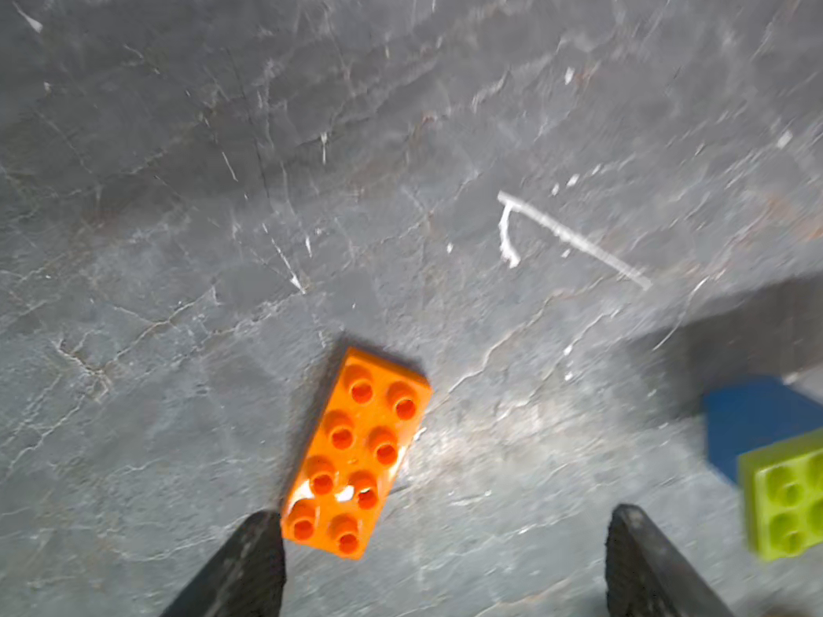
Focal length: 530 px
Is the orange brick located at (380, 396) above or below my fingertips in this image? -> above
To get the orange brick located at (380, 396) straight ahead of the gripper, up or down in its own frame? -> down
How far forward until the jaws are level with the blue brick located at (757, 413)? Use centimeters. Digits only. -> 9.1
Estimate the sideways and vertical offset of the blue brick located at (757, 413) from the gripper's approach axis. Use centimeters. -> 12.0 to the right / 5.6 down
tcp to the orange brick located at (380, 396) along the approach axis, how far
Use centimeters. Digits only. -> 7.5
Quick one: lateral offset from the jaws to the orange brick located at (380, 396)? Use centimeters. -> 2.1 to the left
